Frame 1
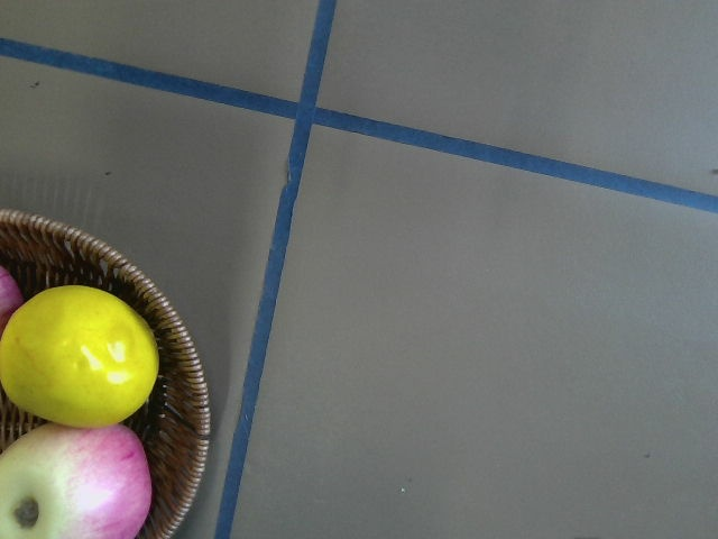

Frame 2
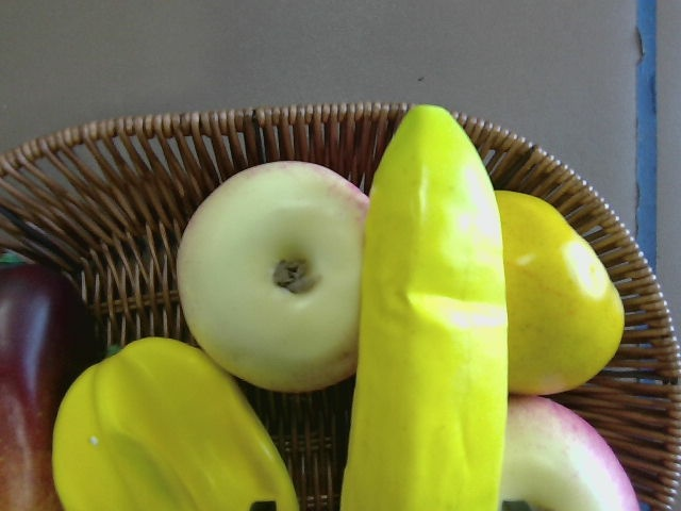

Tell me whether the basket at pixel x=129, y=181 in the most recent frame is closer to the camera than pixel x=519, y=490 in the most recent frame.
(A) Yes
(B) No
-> B
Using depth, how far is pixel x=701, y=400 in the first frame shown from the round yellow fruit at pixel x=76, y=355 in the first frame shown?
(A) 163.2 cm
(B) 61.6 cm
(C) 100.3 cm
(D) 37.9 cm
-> D
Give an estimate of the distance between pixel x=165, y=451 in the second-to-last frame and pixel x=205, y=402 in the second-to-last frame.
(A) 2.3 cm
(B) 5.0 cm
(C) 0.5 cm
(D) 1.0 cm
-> B
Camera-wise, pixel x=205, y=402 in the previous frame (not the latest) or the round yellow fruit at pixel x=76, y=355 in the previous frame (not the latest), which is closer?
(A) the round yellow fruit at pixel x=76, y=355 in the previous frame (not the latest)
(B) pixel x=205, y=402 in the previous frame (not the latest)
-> A
